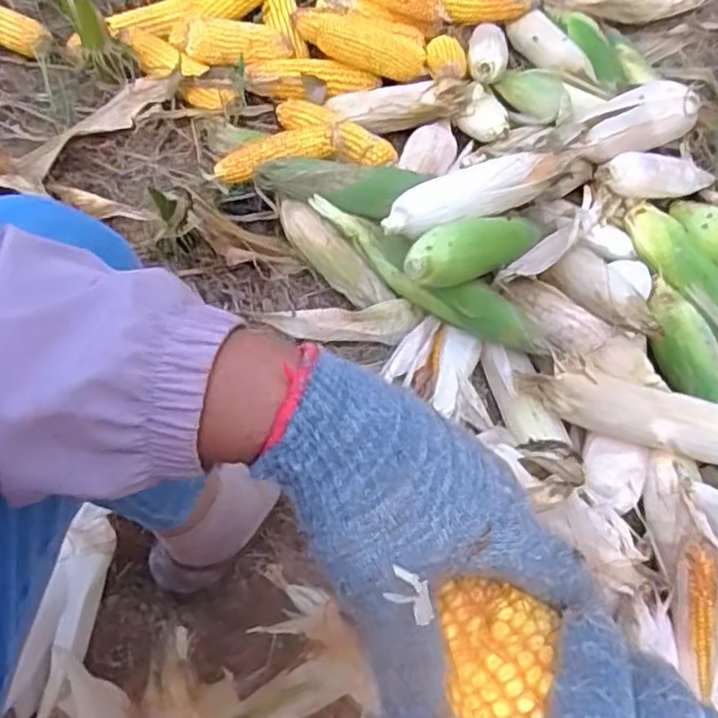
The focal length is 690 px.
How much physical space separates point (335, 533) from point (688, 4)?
1395mm

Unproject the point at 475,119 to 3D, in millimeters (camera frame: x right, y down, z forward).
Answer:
(170, -348, 1003)

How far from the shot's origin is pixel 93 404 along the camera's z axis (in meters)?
0.249

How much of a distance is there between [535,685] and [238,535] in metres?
0.467

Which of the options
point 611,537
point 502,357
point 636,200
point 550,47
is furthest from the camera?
point 550,47

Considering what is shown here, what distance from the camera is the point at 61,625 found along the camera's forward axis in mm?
683

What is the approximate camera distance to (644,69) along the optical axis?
1178mm

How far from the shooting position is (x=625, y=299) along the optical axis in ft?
2.569

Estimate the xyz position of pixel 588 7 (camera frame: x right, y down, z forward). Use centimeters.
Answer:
(41.6, -63.7, 124.3)

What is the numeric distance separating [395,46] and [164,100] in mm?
356

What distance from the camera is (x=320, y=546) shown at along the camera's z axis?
257mm

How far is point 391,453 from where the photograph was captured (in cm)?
25.4

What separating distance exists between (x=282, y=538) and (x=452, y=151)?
0.600 meters

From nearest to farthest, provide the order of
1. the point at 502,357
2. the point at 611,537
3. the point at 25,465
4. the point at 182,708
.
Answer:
the point at 25,465 < the point at 182,708 < the point at 611,537 < the point at 502,357

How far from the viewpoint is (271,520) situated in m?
0.780

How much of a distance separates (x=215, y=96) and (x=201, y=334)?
848 mm

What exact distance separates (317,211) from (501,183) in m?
0.233

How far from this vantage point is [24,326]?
254 mm

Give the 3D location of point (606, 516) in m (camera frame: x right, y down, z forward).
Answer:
(0.268, 0.170, 0.744)

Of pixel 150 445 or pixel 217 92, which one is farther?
pixel 217 92

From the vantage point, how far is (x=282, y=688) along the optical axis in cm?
63.7

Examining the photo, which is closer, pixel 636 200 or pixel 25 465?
pixel 25 465
